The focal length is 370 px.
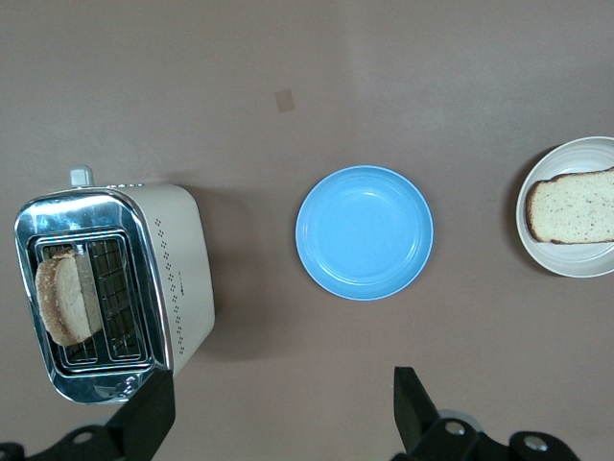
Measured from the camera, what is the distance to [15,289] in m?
0.611

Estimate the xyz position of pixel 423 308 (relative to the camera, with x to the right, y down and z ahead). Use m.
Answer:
(0.177, 0.115, 0.578)

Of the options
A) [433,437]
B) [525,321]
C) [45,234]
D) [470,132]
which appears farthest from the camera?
[525,321]

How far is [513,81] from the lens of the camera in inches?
20.43

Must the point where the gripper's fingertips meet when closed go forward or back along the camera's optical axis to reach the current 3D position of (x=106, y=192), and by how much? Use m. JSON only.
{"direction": "forward", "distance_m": 0.227}

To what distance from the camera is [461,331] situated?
0.581 metres

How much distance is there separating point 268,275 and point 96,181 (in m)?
0.304

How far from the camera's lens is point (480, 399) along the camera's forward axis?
59.7cm

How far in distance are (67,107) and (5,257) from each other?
0.884ft

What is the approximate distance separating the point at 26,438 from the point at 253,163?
2.084ft

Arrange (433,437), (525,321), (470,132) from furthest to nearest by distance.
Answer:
(525,321), (470,132), (433,437)

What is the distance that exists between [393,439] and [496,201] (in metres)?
0.420

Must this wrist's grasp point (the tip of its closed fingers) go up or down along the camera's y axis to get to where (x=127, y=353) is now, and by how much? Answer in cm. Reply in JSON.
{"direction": "down", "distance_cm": 7.6}

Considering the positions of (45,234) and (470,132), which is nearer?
(45,234)

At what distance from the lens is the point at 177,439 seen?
0.641 m

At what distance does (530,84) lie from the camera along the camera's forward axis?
20.41 inches

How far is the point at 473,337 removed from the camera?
1.907 ft

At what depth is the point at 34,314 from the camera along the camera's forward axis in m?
0.416

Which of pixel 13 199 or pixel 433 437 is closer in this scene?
pixel 433 437

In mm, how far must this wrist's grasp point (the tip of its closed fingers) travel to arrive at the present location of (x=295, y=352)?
457

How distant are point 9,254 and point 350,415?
2.035 feet

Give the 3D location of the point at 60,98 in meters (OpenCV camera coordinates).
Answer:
(-0.377, -0.206, 0.557)

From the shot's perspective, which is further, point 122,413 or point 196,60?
point 196,60

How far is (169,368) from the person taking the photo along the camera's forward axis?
16.68 inches

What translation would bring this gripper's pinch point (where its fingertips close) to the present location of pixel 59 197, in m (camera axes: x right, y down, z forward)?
(-0.259, -0.102, 0.231)

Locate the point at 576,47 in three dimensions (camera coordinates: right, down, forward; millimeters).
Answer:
(366, -257, 508)

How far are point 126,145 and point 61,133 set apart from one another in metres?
0.103
